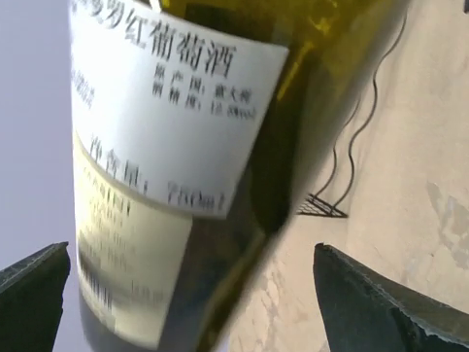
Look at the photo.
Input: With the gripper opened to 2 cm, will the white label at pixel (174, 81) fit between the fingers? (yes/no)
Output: No.
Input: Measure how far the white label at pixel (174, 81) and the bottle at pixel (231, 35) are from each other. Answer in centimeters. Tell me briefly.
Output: Straight-line distance, the white label at pixel (174, 81) to the bottle at pixel (231, 35): 1.4 cm.
